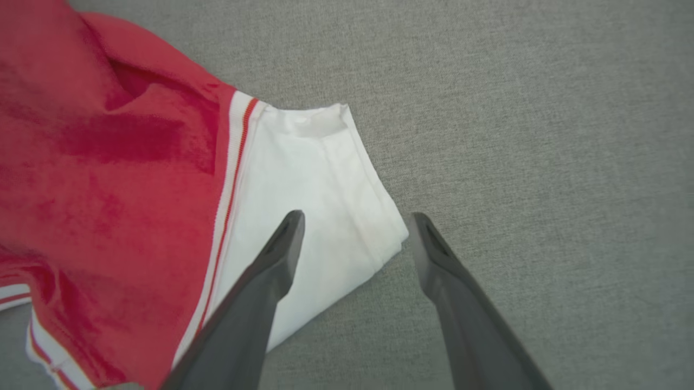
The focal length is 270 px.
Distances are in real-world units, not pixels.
The estimated distance from the spot at pixel (463, 141) to the spot at pixel (194, 123) is 147 millimetres.
The vector from the spot at pixel (166, 296) to the spot at pixel (100, 344) has a length of 47 millimetres.
The distance from the camera to the spot at pixel (313, 320) is 138 millimetres.
From where the picture was taken, the spot at pixel (463, 141) is about 145 millimetres away.
Relative to the camera, the spot at pixel (166, 296) sits at a depth of 138 millimetres.
